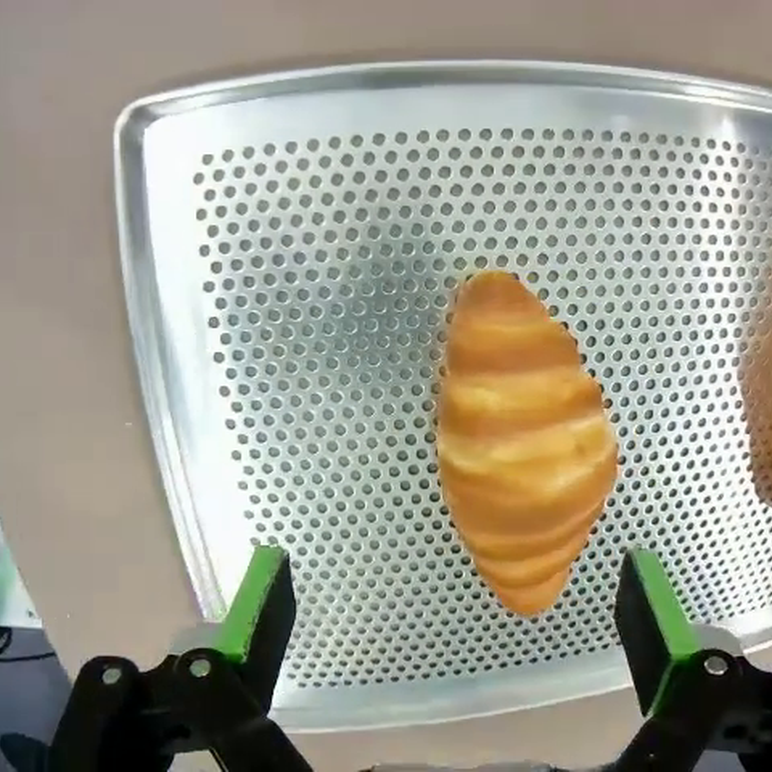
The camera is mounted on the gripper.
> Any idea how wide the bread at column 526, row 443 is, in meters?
0.065 m
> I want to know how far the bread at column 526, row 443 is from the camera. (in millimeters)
195 mm
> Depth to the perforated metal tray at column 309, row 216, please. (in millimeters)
204 mm
